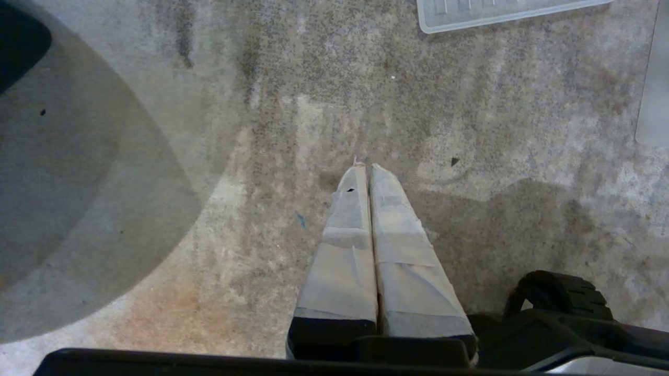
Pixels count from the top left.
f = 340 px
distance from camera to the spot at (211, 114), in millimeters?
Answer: 499 millimeters
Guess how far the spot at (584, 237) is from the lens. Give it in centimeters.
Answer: 52.6 centimeters
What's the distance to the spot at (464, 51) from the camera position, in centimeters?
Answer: 48.0 centimeters
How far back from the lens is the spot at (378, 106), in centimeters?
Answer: 49.5 centimeters
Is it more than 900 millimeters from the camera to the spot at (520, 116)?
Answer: No
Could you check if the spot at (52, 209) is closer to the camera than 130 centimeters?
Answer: Yes
